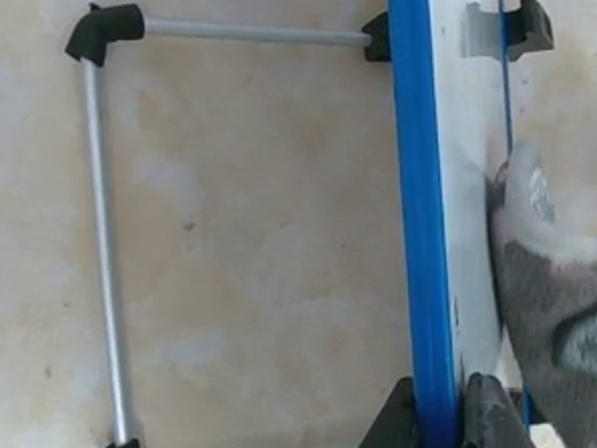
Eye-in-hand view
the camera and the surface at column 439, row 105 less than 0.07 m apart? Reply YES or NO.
NO
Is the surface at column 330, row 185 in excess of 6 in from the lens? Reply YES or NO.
YES
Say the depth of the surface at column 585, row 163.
Roughly 366 mm.
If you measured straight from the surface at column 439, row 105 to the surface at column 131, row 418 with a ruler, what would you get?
~203 mm
